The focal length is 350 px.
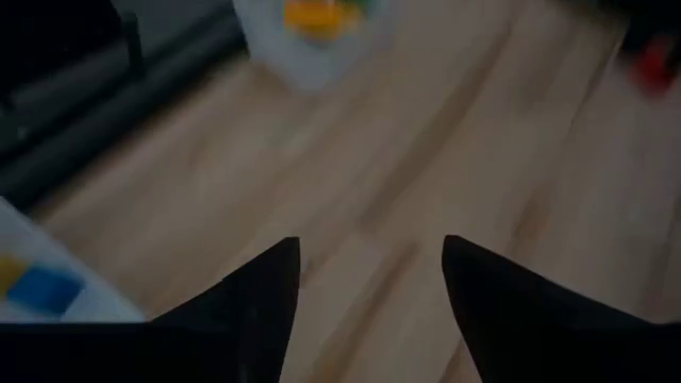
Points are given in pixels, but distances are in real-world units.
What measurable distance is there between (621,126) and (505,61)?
0.168 m

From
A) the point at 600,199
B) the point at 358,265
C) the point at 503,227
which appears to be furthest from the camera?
the point at 600,199

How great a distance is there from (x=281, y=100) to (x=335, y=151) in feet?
0.316

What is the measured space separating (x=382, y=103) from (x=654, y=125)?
0.357 meters

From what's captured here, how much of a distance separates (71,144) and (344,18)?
0.329 meters

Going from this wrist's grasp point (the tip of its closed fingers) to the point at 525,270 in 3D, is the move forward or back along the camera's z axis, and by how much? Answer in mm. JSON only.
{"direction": "back", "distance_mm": 31}

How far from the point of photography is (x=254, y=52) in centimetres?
41.8

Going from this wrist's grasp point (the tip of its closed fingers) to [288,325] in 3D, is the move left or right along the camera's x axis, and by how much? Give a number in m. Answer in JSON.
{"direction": "left", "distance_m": 0.025}

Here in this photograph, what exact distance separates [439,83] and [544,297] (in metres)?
0.422

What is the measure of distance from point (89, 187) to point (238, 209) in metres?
0.151

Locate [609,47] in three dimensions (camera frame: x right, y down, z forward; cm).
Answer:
(39.9, -22.0, 51.0)

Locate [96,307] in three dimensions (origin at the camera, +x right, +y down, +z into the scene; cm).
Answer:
(-20.8, 9.6, 28.8)

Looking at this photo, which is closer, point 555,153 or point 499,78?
point 555,153

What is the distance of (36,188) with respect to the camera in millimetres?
325

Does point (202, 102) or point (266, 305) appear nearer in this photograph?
point (266, 305)

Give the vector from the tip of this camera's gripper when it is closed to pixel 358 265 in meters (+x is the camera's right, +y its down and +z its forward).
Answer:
(0.004, 0.048, 0.214)

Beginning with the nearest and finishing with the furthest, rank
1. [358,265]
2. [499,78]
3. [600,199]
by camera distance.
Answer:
[358,265]
[600,199]
[499,78]

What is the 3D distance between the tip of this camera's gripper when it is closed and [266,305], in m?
0.044

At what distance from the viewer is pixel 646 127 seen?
1.437ft

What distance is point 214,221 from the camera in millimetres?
334

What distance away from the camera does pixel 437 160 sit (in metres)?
0.388

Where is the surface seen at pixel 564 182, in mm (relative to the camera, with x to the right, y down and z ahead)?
(251, -13, 387)

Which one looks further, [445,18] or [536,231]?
[445,18]

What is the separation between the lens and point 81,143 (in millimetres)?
344

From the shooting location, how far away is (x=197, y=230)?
12.92 inches

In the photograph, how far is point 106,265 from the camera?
30.6cm

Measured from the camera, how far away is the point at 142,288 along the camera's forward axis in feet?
0.982
